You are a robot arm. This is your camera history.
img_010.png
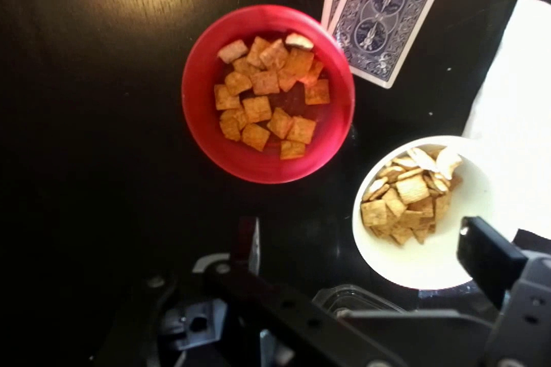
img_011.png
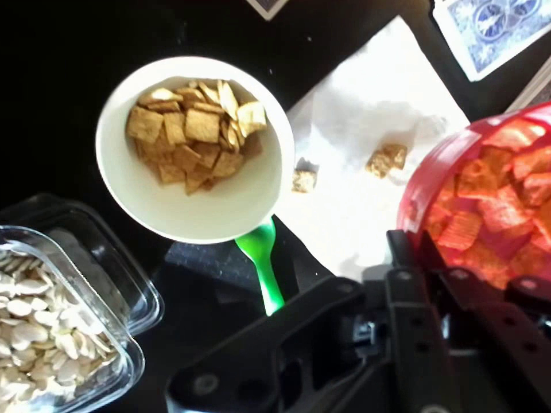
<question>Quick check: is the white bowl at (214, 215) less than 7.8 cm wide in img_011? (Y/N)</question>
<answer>N.</answer>
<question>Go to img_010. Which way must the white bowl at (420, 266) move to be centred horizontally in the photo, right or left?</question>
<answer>Left.</answer>
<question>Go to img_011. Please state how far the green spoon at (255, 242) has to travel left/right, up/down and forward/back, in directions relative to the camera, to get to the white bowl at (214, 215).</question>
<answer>1.9 cm left, then 2.3 cm up, then 4.8 cm back.</answer>
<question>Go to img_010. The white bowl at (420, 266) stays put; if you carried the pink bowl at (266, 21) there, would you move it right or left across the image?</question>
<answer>Right.</answer>
